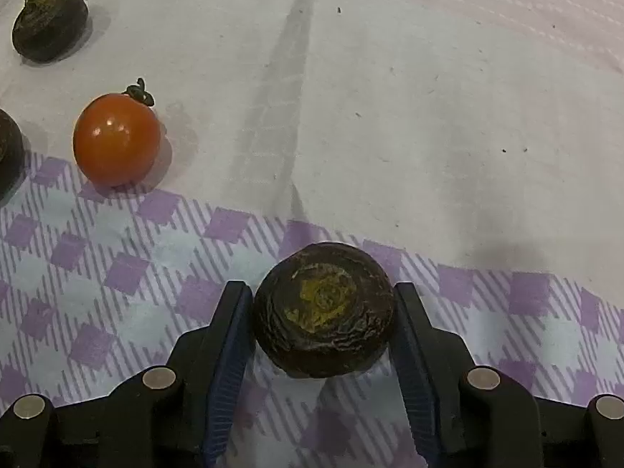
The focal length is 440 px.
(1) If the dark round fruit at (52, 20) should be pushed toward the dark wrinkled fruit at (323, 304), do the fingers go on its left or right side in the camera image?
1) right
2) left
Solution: 2
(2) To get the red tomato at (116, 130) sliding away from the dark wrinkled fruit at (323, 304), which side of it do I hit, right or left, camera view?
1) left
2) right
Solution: 2
